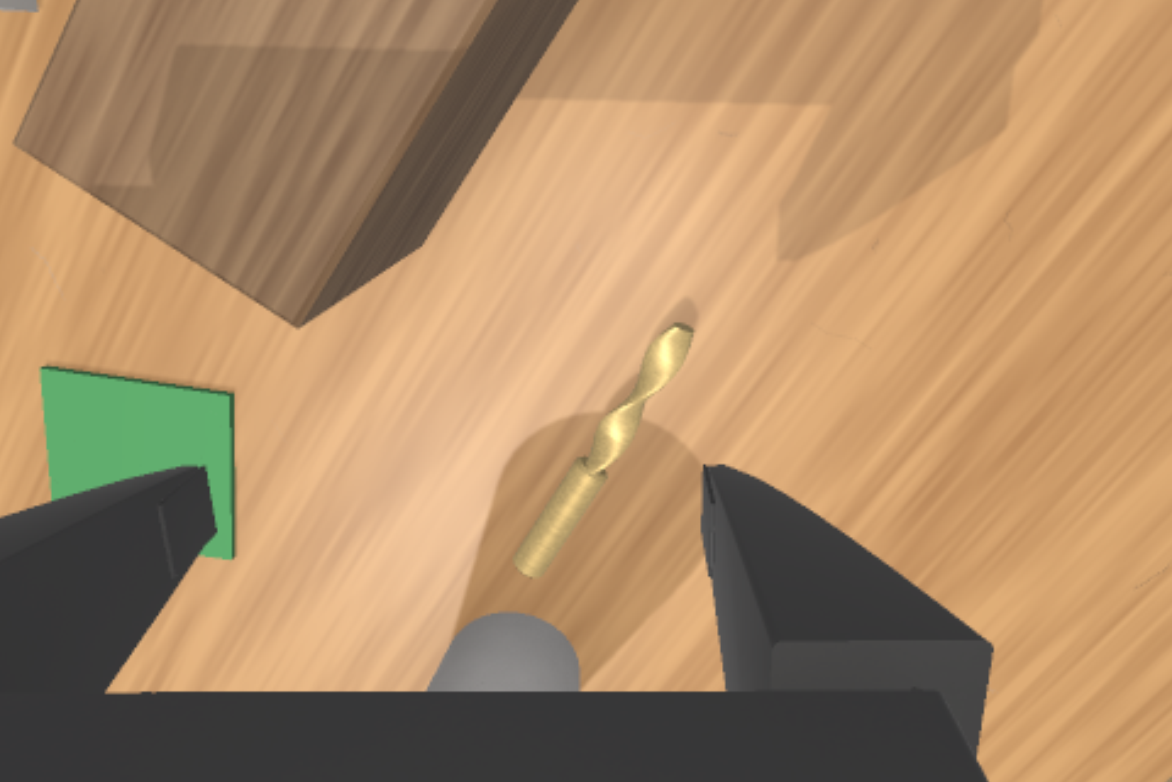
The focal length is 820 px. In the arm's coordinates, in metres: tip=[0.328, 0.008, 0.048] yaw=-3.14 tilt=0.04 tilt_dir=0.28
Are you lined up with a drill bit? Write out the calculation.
Drill bit: at (601, 453)
Going straight down, the gripper lands at: (515, 378)
Offset right in the picture: about 0.027 m
Offset up in the picture: about -0.021 m
Picture right, in the arm's axes = (cos(yaw), sin(yaw)) = (cos(-3.14), sin(-3.14)) = (-1.000, -0.002)
Picture up, in the arm's axes = (-sin(yaw), cos(yaw)) = (0.002, -1.000)
Move = offset right * picture right + offset up * picture up = 0.027 * (-1.000, -0.002) + (-0.021) * (0.002, -1.000) = (-0.027, 0.021) m
Target = tip + move = (0.328, 0.008) + (-0.027, 0.021) = (0.301, 0.029) m
Distance to move = sqrt((-0.027)^2 + 0.021^2) = 0.034 m
Lined up (within 0.02 m)? 0.034 >= 0.02, so no
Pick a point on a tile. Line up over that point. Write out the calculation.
Tile: at (140, 438)
Going straight down, the gripper lands at: (515, 378)
Offset right in the picture: about -0.118 m
Offset up in the picture: about -0.021 m
Picture right, in the arm's axes = (cos(yaw), sin(yaw)) = (cos(-3.14), sin(-3.14)) = (-1.000, -0.002)
Picture up, in the arm's axes = (-sin(yaw), cos(yaw)) = (0.002, -1.000)
Move = offset right * picture right + offset up * picture up = -0.118 * (-1.000, -0.002) + (-0.021) * (0.002, -1.000) = (0.118, 0.021) m
Target = tip + move = (0.328, 0.008) + (0.118, 0.021) = (0.446, 0.029) m
Distance to move = sqrt(0.118^2 + 0.021^2) = 0.120 m
Lined up before the move (within 0.02 m)? 0.120 >= 0.02, so no
